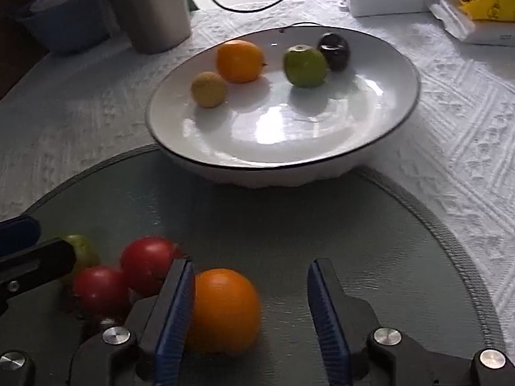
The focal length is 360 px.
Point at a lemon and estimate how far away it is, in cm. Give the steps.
Pixel: (209, 88)
Edges: (208, 72), (208, 108)
Size in the image = 108 - 72 = 36 px
Real size ≈ 2.6 cm
Depth = focal length × real size / size in the image = 360 × 2.6 / 36 = 26.0 cm
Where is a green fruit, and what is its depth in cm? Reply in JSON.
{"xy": [82, 248], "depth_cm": 16.9}
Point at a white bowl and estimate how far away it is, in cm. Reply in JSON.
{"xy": [198, 137], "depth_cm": 23.5}
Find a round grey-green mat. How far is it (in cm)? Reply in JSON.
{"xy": [373, 236], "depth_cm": 16.5}
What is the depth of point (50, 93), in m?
0.367
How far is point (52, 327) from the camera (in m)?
0.161
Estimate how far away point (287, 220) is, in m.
0.184
